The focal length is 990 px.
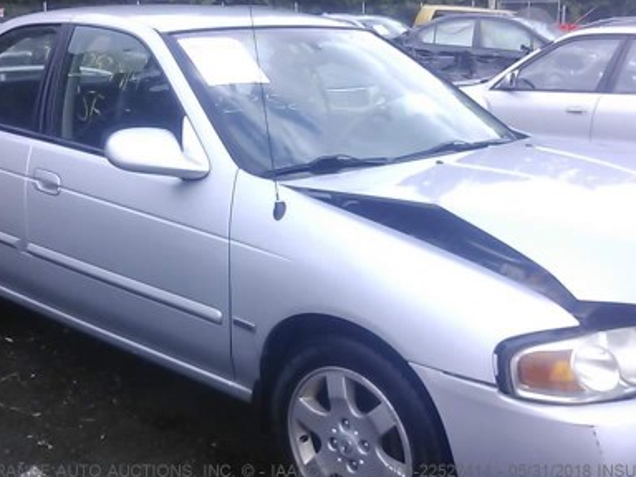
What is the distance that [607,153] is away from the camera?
4137 mm

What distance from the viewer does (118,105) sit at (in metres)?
4.09

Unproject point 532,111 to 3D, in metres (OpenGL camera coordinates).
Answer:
(1.71, 1.01, -7.85)

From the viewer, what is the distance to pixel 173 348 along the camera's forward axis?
378cm

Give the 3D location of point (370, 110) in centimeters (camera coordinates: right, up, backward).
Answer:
(21, 52, -400)

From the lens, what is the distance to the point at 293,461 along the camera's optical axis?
3346mm

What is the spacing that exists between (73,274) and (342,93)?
4.35 feet

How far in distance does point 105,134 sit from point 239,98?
0.69 metres

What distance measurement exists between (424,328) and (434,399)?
0.21 metres

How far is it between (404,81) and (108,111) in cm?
126

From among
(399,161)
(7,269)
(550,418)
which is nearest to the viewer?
(550,418)

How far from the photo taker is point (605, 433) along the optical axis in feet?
8.47

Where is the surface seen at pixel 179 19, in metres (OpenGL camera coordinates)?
(-0.56, 0.89, -4.08)

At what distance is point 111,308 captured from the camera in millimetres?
3981

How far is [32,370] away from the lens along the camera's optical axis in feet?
15.5

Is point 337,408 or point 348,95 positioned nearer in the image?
point 337,408

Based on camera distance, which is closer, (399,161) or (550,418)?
(550,418)

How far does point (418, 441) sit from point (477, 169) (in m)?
1.21

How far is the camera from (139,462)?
3.83 meters

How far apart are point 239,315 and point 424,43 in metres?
12.3

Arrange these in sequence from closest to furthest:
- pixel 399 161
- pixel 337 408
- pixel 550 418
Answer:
pixel 550 418 < pixel 337 408 < pixel 399 161

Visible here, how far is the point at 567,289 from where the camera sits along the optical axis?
278 cm
